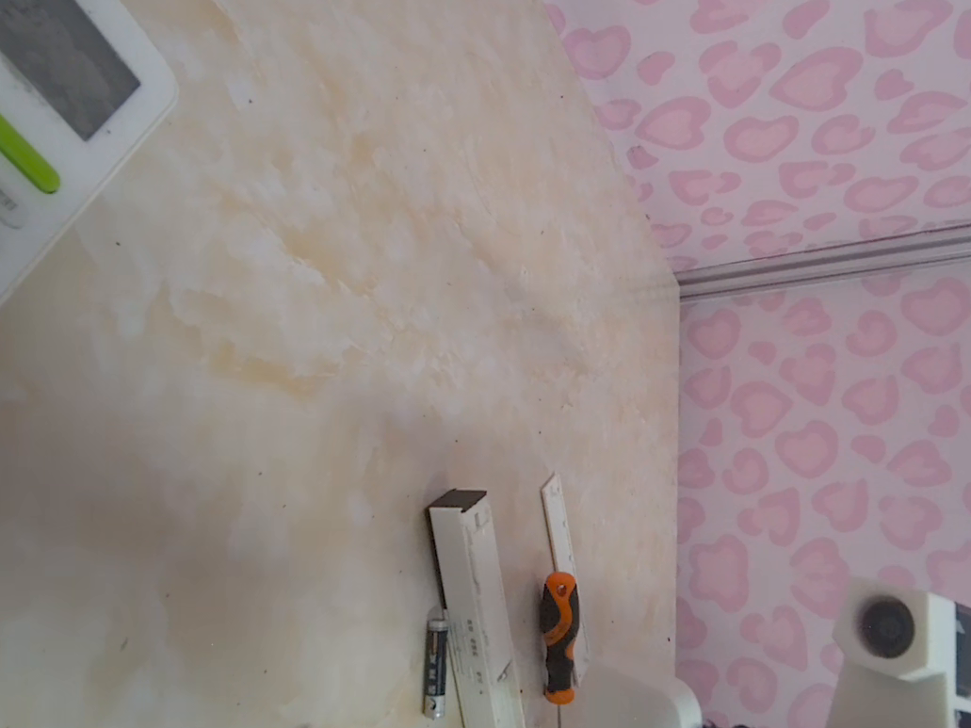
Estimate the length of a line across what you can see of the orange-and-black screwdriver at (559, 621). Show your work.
True size: about 8.2 cm
Edges: (559, 572), (559, 704)
Size in the image = 704 - 572 = 132 px
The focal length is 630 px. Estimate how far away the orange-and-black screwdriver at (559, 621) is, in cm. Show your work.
Distance from the camera = focal length * true size / size in the image = 630 * 8.2 / 132 = 39.1 cm
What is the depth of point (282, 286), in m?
0.240
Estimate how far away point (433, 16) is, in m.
0.347
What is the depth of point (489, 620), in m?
0.319
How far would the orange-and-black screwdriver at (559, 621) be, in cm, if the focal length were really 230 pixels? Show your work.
Distance from the camera = focal length * true size / size in the image = 230 * 8.2 / 132 = 14.3 cm
